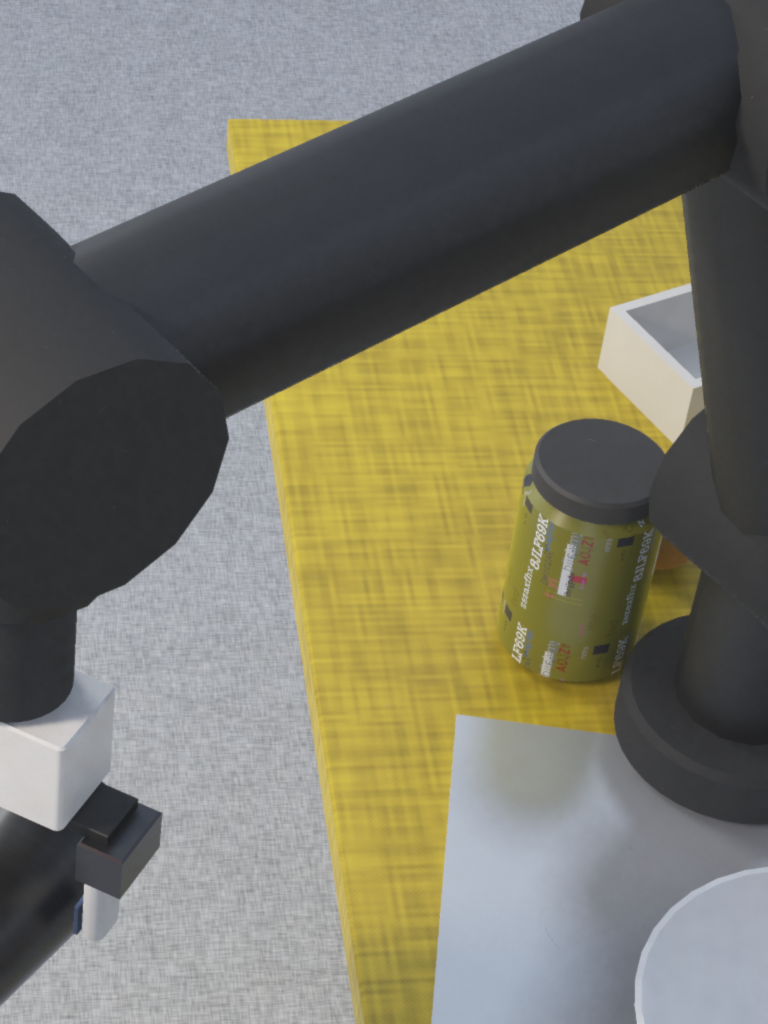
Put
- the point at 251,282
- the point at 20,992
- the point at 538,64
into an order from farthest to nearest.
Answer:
1. the point at 20,992
2. the point at 538,64
3. the point at 251,282

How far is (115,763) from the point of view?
238.1 centimetres

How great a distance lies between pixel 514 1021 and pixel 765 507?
0.274m

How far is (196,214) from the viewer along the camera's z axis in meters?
0.833

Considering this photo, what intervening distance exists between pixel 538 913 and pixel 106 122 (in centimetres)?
216.9

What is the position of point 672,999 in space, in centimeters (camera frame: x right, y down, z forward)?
(13.7, 23.1, 115.4)

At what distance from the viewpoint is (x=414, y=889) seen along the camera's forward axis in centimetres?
122.7

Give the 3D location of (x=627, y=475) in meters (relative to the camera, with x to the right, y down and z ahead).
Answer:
(0.128, -0.019, 1.278)

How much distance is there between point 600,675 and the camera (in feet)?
4.404

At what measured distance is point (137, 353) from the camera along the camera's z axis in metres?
0.773

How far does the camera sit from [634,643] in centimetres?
135.1

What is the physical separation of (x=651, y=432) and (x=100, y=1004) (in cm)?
91.2

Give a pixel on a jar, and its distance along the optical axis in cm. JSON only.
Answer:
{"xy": [581, 551], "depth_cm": 127.7}

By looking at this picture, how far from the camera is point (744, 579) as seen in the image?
118.9cm

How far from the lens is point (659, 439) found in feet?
4.973

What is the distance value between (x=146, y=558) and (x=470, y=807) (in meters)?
0.475

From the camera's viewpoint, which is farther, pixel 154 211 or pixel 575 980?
pixel 575 980

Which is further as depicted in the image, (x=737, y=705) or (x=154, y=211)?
(x=737, y=705)
